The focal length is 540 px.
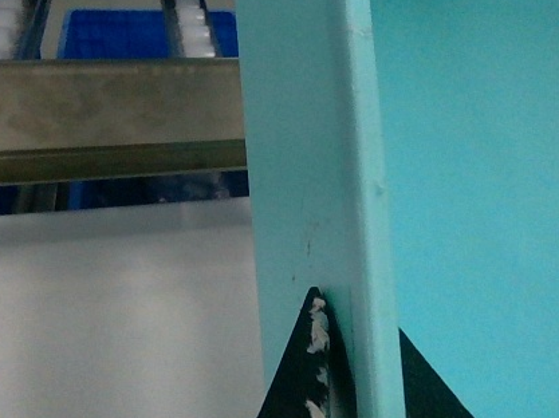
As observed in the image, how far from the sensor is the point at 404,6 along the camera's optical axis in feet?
0.614

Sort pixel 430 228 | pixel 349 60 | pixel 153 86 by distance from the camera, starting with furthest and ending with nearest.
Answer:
1. pixel 153 86
2. pixel 430 228
3. pixel 349 60

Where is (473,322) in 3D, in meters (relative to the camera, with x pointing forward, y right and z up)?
(0.177, 0.064, -0.037)

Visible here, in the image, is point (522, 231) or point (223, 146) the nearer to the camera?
point (522, 231)

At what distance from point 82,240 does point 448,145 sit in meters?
0.362

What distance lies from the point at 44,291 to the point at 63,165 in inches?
4.26

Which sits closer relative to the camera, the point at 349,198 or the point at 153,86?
the point at 349,198

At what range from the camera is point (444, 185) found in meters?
0.182

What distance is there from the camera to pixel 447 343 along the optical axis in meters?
0.174

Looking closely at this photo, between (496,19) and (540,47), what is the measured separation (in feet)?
0.069

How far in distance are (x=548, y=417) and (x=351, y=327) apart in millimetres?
143

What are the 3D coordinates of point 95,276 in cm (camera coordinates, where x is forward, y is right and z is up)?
(44.3, -14.8, -5.4)

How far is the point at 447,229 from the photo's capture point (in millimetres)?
180

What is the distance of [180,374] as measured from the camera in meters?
0.403

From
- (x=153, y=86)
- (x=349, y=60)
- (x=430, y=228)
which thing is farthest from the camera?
(x=153, y=86)

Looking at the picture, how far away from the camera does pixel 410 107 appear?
0.183 m

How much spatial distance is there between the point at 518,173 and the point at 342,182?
0.143 m

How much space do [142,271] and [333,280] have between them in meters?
0.393

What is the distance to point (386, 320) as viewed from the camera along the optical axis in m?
0.070

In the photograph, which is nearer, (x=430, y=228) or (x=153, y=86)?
(x=430, y=228)

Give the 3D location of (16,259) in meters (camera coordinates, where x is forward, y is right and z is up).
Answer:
(0.444, -0.213, -0.040)

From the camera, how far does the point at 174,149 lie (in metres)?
0.398

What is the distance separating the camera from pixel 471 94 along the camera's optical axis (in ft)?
0.621
